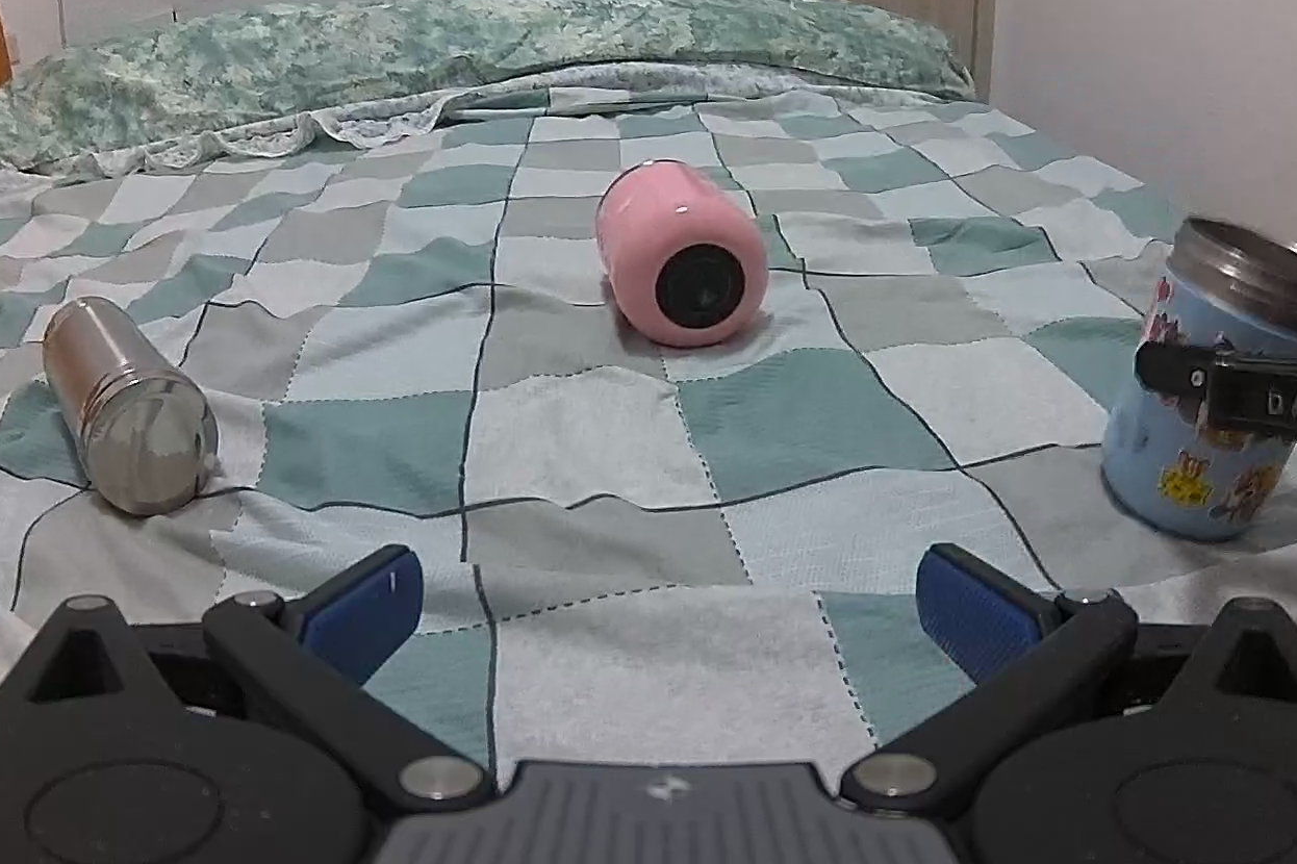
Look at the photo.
Question: Looking at the pink cup at pixel [686, 254], how wide is it? Reply in plain English.
Answer: roughly 80 mm

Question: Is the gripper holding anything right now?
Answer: No, its jaws are open and empty.

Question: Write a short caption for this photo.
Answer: Three containers on a bed before an open gripper

Question: Depth-wise, which is further back, the blue cup at pixel [1178, 450] or the checkered blanket at pixel [571, 457]? Reply in plain English.
Answer: The more distant is the checkered blanket.

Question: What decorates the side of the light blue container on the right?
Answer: It has colourful cartoon-like pictures on it, including a yellow one near the bottom.

